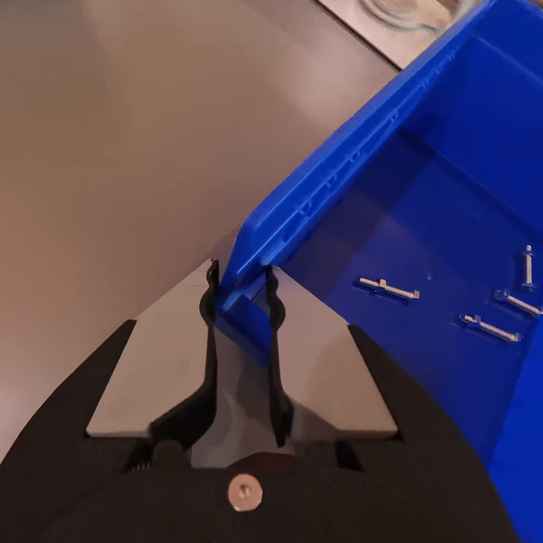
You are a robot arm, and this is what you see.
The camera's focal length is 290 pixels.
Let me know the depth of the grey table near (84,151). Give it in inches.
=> 8.1 inches
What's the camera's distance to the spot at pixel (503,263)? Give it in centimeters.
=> 26.0 centimeters
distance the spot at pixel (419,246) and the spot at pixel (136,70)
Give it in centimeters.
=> 27.5 centimeters
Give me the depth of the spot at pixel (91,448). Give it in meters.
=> 0.054 meters
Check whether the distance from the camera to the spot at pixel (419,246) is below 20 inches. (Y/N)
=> Y
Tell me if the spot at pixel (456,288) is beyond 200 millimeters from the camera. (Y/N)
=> Y
